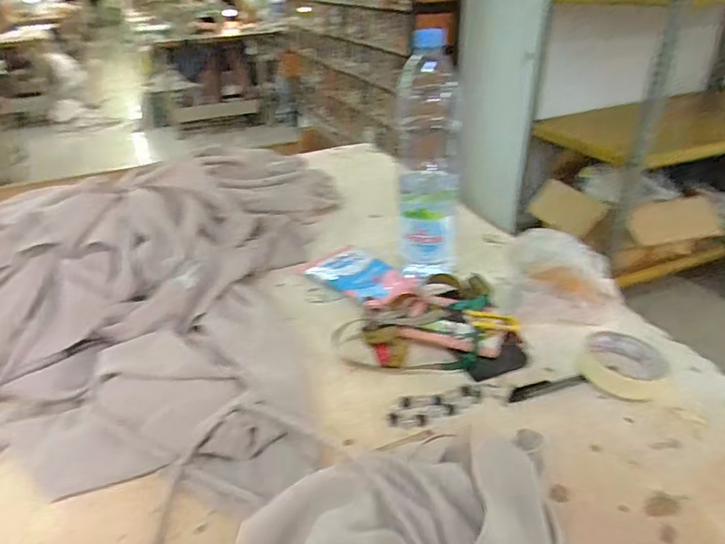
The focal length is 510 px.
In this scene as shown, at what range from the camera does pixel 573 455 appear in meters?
0.484

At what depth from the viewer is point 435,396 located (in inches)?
21.60

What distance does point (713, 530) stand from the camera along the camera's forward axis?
1.352 ft

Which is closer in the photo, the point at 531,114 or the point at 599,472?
the point at 599,472

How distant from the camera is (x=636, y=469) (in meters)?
0.465

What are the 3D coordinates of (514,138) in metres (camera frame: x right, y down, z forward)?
(0.596, -0.525, 1.984)

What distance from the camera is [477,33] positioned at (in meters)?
2.088

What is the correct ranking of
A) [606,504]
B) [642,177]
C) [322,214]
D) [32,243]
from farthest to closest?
[642,177], [322,214], [32,243], [606,504]

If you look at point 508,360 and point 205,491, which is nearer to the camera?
point 205,491

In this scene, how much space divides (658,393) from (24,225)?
2.652 ft

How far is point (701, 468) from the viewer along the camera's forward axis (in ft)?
1.505

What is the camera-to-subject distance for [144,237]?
2.276 ft

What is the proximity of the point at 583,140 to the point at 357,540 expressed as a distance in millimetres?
1709

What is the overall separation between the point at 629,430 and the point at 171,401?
0.460 meters

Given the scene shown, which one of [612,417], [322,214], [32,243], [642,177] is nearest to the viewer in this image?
[612,417]

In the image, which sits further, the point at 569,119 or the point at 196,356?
the point at 569,119

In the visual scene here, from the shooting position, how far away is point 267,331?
2.016 feet

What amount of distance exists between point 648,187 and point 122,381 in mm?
1673

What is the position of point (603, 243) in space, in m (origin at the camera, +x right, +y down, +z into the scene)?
(0.804, -0.094, 1.688)

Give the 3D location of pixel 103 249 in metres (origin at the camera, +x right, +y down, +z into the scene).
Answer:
(-0.343, -0.029, 0.669)

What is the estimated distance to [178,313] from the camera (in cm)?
62.9

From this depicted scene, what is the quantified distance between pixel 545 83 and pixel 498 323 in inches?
58.80

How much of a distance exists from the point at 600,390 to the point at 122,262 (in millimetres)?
596
